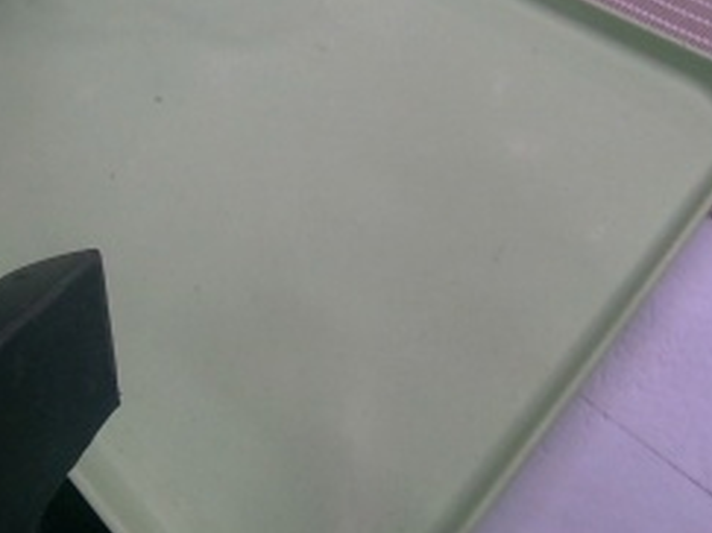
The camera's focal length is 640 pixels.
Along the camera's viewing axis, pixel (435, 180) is 234 mm out.
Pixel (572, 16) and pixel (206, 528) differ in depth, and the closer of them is pixel (206, 528).
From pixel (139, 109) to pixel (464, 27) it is 145 mm.
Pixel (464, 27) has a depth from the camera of 278 mm.
